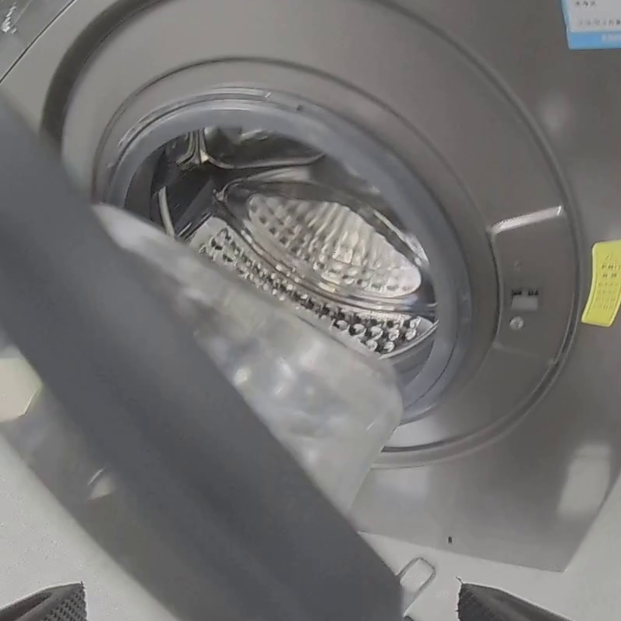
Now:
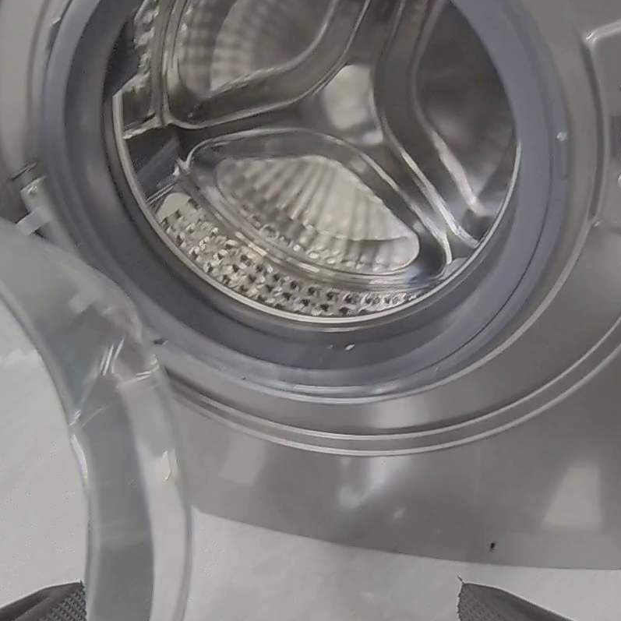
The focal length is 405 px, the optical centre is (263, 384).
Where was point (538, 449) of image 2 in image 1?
[471, 477]
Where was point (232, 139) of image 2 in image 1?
[260, 180]
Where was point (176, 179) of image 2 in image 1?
[213, 207]
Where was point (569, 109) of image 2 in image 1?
[474, 276]
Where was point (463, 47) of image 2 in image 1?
hidden
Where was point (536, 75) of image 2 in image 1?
[449, 254]
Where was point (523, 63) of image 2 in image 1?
[440, 246]
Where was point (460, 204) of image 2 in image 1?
hidden
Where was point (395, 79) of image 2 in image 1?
hidden
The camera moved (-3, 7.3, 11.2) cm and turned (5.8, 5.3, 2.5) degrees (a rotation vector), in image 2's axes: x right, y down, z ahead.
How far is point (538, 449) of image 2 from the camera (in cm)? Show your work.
In image 1: (471, 477)
Lens distortion: too large to triangulate
Depth by eye ≈ 26.6 cm
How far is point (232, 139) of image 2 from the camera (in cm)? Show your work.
In image 1: (260, 180)
Lens distortion: too large to triangulate
Depth by eye ≈ 47.5 cm
